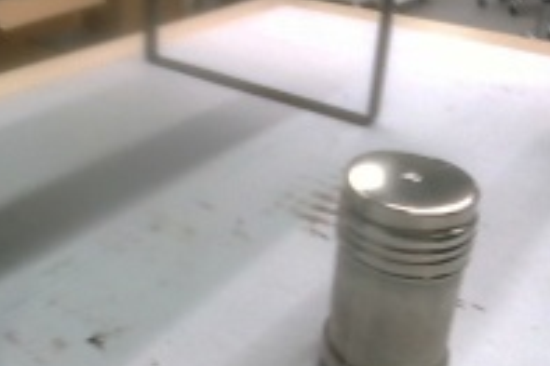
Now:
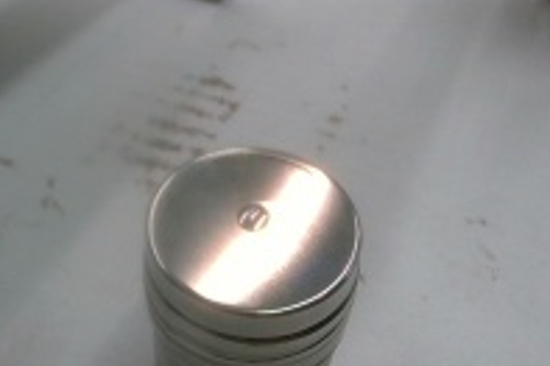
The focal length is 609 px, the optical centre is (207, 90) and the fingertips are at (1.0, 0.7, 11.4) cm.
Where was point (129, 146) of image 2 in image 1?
[297, 207]
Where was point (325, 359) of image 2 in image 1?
[454, 273]
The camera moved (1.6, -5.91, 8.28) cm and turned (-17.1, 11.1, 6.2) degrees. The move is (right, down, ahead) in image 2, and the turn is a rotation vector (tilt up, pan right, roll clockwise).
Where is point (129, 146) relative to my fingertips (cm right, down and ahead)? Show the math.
Same point in image 1: (297, 207)
Lens distortion: small
Corrected for the turn = (297, 207) rotated by (17.1, -11.1, -6.2) degrees = (179, 19)
Shift in y = 19 − 146 = -127 px
Pixels from centre = 19 − 90 = -71 px
Depth = (focal length × move down − pixels from centre × move ahead) / shift = (609 × (-5.91) − (-71) × 8.28) / (-127) = (-3599.19 − (-587.88)) / (-127) = -3011.31 / (-127) = 23.7 cm
Right of the camera = (x − centre x) × depth / focal length = (129 − 207) × 23.7 / 609 = -3.0 cm
Down from the camera = (y − centre y) × depth / focal length = (146 − 90) × 23.7 / 609 = 2.2 cm
From the fingertips = (right, down, depth) − fingertips = (-3.0, 2.2, 23.7) − (1.0, 0.7, 11.4) = (-4.0, 1.5, 12.3) cm
Would closing now pinch that exact spot? no
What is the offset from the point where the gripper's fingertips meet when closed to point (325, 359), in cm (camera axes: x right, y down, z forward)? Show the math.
Same point in image 1: (454, 273)
Lens distortion: small
Corrected for the turn = (454, 273) rotated by (17.1, -11.1, -6.2) degrees = (325, 62)
Shift in y = 62 − 359 = -297 px
Pixels from centre = 62 − 90 = -28 px
Depth = (focal length × move down − pixels from centre × move ahead) / shift = (609 × (-5.91) − (-28) × 8.28) / (-297) = (-3599.19 − (-231.84)) / (-297) = -3367.35 / (-297) = 11.3 cm
Right of the camera = (x − centre x) × depth / focal length = (325 − 207) × 11.3 / 609 = 2.2 cm
Down from the camera = (y − centre y) × depth / focal length = (359 − 90) × 11.3 / 609 = 5.0 cm
From the fingertips = (right, down, depth) − fingertips = (2.2, 5.0, 11.3) − (1.0, 0.7, 11.4) = (1.2, 4.3, -0.1) cm
Would closing now pinch that exact spot? no
